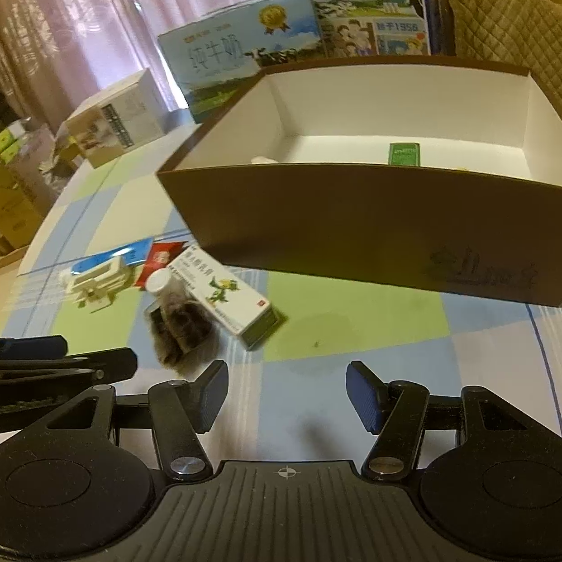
Would the centre of the photo get closer to the pouch if the pouch were nudged slightly leftward?
A. yes
B. no
B.
If you had to point to where the pouch isn't, would you point right or left of centre?
A. right
B. left
A.
